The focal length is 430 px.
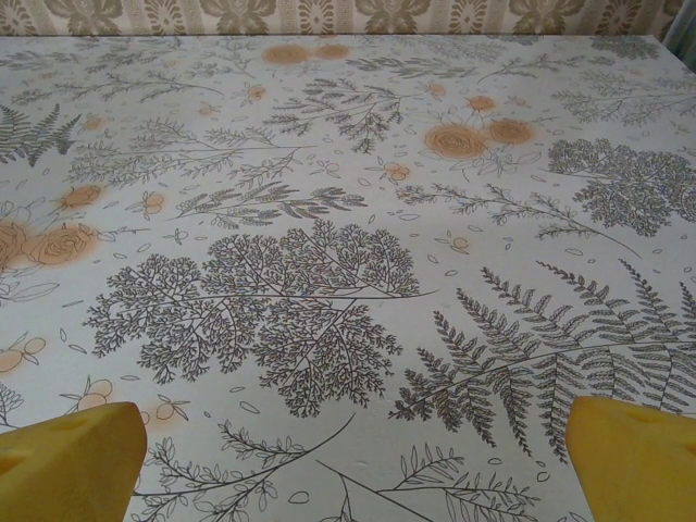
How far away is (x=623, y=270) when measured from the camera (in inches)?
8.38

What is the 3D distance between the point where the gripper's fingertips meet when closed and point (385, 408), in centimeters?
7.9

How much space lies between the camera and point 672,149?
0.279m

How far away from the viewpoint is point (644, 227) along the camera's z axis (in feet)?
0.762

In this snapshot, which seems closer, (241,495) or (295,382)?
(241,495)

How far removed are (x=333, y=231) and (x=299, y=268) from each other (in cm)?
3.1

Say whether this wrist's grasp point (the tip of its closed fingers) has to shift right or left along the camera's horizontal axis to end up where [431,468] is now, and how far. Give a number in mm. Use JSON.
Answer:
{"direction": "right", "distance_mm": 28}

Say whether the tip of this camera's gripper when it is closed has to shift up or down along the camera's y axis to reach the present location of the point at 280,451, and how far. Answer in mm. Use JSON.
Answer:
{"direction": "down", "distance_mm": 35}

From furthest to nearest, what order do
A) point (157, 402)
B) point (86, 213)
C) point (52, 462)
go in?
1. point (86, 213)
2. point (157, 402)
3. point (52, 462)

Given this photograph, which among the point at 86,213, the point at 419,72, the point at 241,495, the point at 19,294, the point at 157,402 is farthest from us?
the point at 419,72

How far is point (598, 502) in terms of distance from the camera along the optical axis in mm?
84

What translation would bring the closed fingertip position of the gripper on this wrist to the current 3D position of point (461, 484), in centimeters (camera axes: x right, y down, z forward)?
(3.8, 4.4, 5.7)

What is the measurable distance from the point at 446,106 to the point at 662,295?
19.0 cm

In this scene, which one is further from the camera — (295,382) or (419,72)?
(419,72)

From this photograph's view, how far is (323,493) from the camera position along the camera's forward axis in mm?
148

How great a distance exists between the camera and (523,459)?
0.155 metres

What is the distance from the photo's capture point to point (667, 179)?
0.849 feet

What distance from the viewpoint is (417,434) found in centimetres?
16.1

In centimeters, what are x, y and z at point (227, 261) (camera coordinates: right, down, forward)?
(-6.3, 0.0, 21.7)

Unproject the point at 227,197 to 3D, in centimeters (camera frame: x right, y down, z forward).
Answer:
(-7.2, -3.7, 24.8)

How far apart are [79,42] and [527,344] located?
17.75 inches

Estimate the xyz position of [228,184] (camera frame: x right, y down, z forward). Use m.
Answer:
(-0.074, -0.046, 0.257)

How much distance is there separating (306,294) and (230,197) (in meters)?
0.085

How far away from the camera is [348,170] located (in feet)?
0.870

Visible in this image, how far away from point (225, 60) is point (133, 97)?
0.086 m

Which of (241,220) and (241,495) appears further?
(241,220)

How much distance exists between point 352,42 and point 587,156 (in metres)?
0.229
